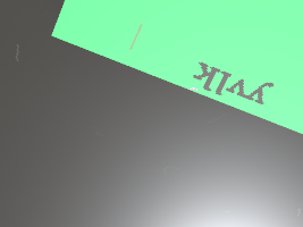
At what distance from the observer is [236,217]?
226mm

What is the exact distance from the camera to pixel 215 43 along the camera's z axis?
18.7 centimetres

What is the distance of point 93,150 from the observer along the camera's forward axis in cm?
22.0

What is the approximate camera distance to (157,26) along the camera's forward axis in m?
0.19

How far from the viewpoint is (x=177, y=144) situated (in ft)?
0.71

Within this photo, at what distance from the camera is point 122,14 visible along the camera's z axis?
0.608ft
